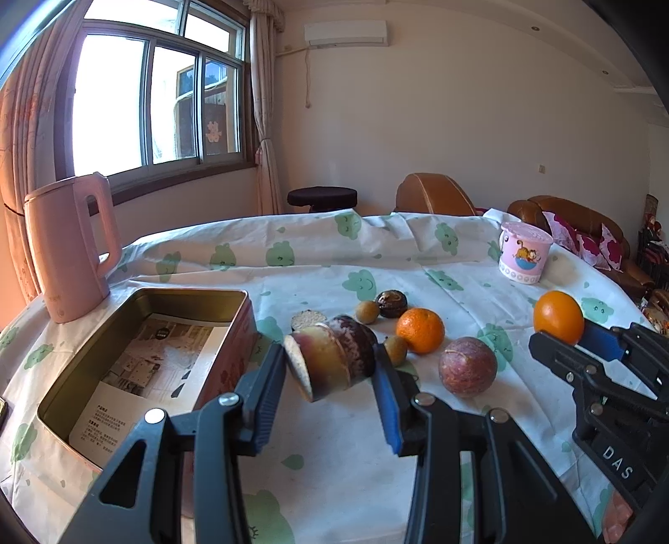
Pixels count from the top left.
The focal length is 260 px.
Q1. How much distance lies between the mandarin at (420, 329) and the pink cup at (525, 252), point to point? Give it in m. No need to be exact. Just the number.
A1. 0.27

Q2. Tell me the distance from the viewpoint to the passion fruit at (467, 366). Give it in m. No need to be exact. Just the number.
A2. 0.16

Q3. How far does the camera sit from the mandarin at (420, 329)? Give it in m. No need to be exact. Just the number.
A3. 0.21

